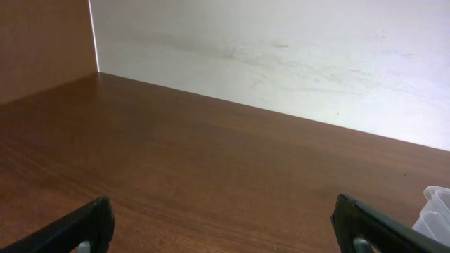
Q: Sideways, where's the container located at x=432, y=225 compared to the fingertips? Roughly is fine.
A: 0.22 m to the right
Q: How far does the hand need to go straight ahead to be even with the container located at x=432, y=225? Roughly is fine.
A: about 0.10 m
Q: In image space from the wrist cam, does the gripper go up or down toward the container located at x=432, y=225?
A: down
